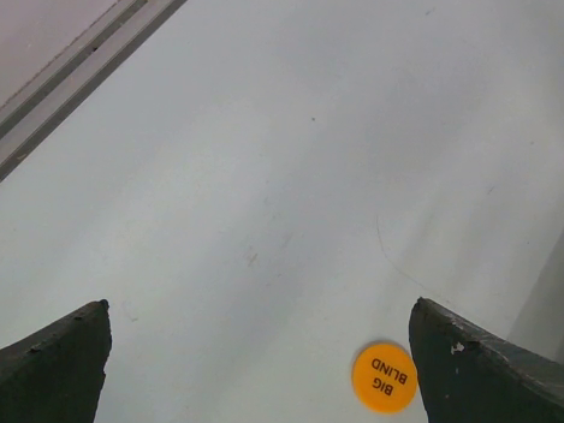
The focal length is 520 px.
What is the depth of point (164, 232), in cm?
36.9
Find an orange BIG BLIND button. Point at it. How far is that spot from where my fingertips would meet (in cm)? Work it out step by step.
Where the fingertips would meet: pixel (258, 315), depth ≈ 14.9 cm
Orange BIG BLIND button: pixel (385, 383), depth ≈ 36.8 cm
Forward = object depth − fingertip depth = 36.8 − 14.9 = 21.9 cm
Right of the fingertips ≈ 8.8 cm
Down from the fingertips ≈ 7.7 cm
Total distance = √(forward² + right² + down²) = √(21.9² + 8.8² + 7.7²) = 24.8 cm
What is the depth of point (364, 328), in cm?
37.9
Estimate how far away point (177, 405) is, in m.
0.34
